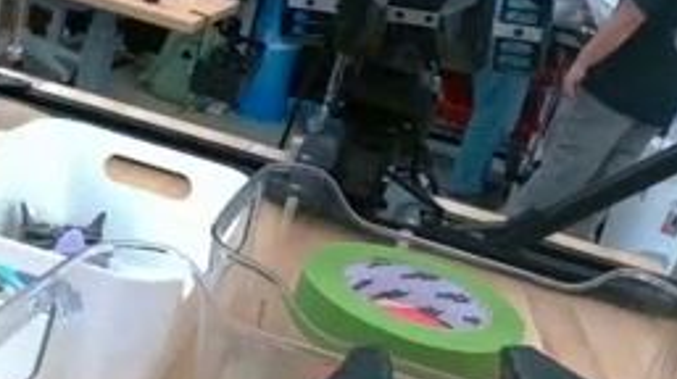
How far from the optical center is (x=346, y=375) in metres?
0.10

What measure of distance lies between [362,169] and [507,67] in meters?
0.20

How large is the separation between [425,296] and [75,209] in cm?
24.4

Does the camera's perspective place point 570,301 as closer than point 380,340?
No

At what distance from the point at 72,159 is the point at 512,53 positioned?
0.30 m

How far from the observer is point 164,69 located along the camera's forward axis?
3265mm

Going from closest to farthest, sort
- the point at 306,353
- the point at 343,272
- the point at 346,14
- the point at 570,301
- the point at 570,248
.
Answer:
1. the point at 306,353
2. the point at 343,272
3. the point at 346,14
4. the point at 570,301
5. the point at 570,248

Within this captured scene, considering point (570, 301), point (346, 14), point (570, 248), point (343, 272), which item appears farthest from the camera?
point (570, 248)

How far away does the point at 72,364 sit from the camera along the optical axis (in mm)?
385

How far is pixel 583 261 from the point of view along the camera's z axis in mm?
844

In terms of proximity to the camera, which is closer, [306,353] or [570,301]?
[306,353]

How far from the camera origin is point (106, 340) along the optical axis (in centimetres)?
38.1

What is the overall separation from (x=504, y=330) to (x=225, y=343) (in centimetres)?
14.5

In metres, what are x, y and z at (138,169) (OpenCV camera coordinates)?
(-0.133, -0.012, 0.578)

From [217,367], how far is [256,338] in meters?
0.03

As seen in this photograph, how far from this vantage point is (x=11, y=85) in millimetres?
813

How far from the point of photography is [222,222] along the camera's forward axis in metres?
0.39

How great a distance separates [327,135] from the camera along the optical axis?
2.450 feet

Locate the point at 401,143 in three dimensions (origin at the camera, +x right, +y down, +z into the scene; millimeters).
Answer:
(56, -39, 751)

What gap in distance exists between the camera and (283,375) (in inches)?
14.79

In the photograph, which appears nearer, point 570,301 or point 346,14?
point 346,14

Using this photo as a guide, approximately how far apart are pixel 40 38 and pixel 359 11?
3.01m

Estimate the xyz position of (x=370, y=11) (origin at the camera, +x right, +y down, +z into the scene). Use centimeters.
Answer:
(2.1, -11.6, 56.7)
